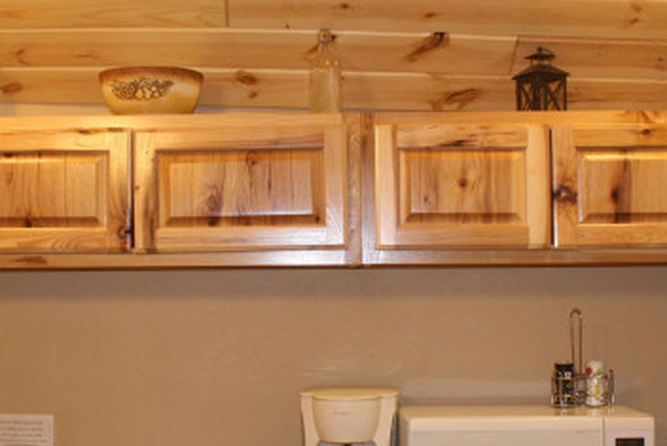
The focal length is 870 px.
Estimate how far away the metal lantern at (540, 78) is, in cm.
202.9
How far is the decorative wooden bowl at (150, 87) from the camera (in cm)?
200.6
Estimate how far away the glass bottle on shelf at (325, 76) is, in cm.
205.9
